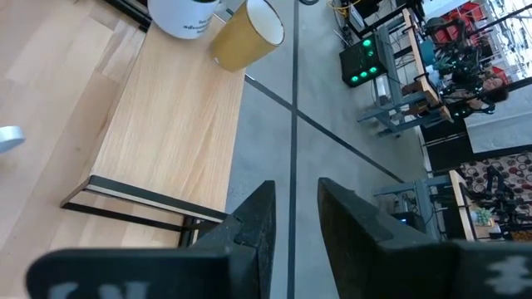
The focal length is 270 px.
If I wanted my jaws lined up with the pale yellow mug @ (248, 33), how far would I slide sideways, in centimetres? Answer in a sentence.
The lateral offset of the pale yellow mug @ (248, 33) from the gripper fingertips is 3.8 centimetres left.
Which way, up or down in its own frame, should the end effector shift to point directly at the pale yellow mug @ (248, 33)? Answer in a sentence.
In the tool frame, the vertical direction toward the pale yellow mug @ (248, 33) is up.
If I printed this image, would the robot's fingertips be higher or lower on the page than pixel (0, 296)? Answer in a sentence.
In the image, the robot's fingertips appear higher than pixel (0, 296).
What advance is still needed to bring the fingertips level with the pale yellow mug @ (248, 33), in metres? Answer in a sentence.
The approach-axis offset between the TCP and the pale yellow mug @ (248, 33) is 0.391 metres.
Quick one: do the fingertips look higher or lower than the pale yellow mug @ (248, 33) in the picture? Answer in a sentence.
The fingertips are lower in the picture.
